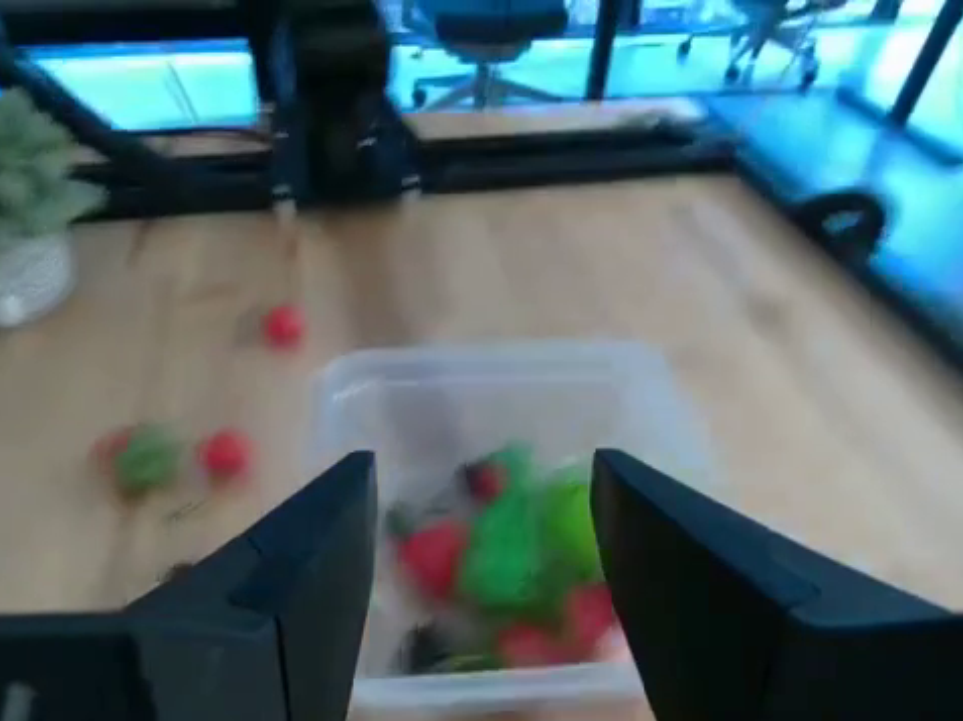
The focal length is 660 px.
Q1. What depth does the camera see the tupperware near 497,437 at, in cm? No need to be exact.
A1. 37 cm

Q2. How far must the arm move sideways so the gripper is aligned with the tupperware near 497,437, in cm? No need to be exact.
A2. right: 3 cm

